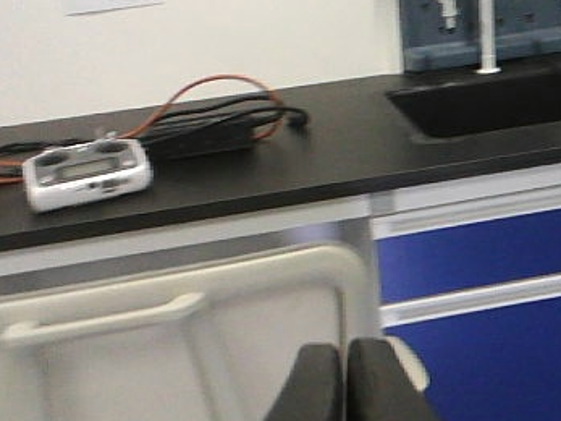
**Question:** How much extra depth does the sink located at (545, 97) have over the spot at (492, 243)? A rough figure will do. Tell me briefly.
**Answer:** Roughly 16 inches.

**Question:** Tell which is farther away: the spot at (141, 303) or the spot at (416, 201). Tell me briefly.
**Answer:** The spot at (416, 201) is farther.

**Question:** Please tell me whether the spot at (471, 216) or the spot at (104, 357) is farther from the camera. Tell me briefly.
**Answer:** Farther: the spot at (471, 216)

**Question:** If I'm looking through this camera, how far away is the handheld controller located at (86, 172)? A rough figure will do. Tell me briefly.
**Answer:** 46 inches.

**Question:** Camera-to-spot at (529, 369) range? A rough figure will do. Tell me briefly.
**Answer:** Looks like 50 inches.

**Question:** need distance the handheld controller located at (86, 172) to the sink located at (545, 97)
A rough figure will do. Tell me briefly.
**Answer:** They're about 37 inches apart.

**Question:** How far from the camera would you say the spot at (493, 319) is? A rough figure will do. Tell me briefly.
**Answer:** Around 48 inches.

